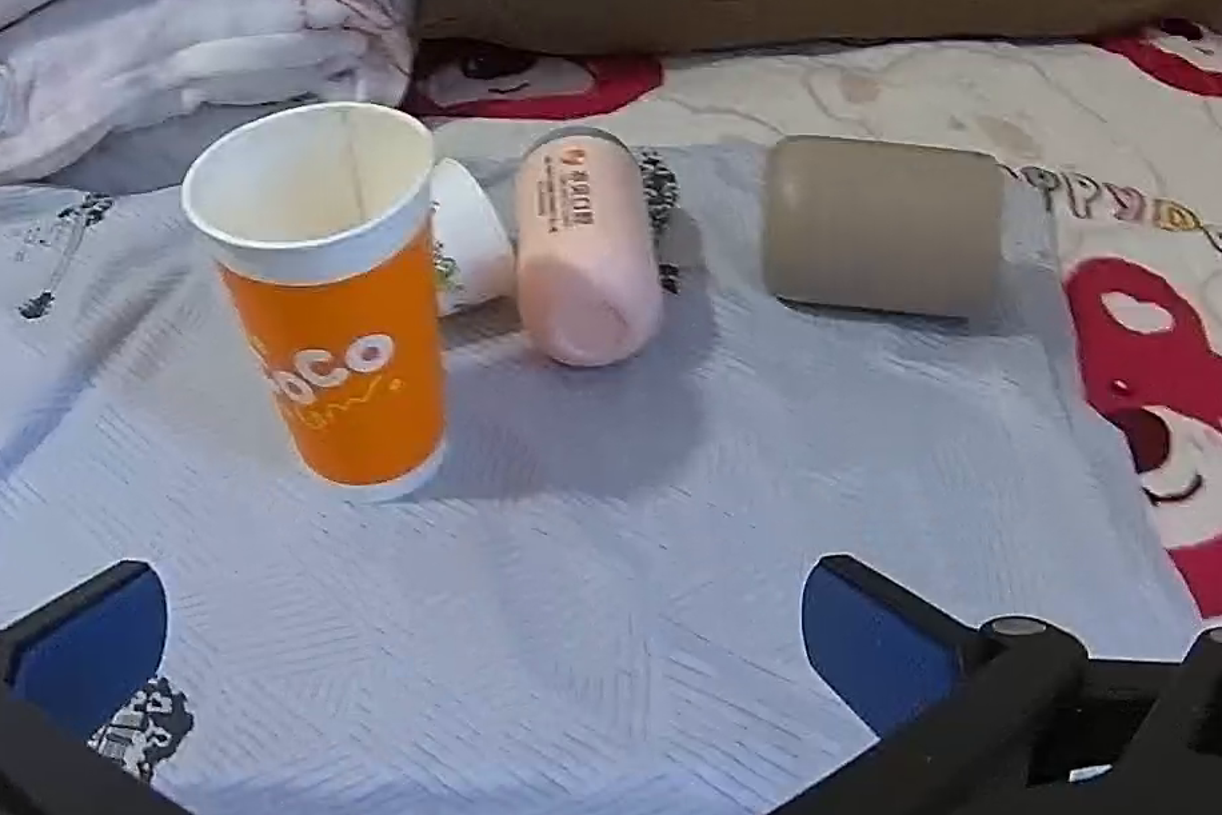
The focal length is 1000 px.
Splitting the image with a vertical line between the pink bottle at [584, 246] and the cup at [311, 204], is the cup at [311, 204] in the left or right part? Answer: left
Shifting my gaze from the pink bottle at [584, 246] to the cup at [311, 204] in this shot, do my eyes move left or right? Answer: left
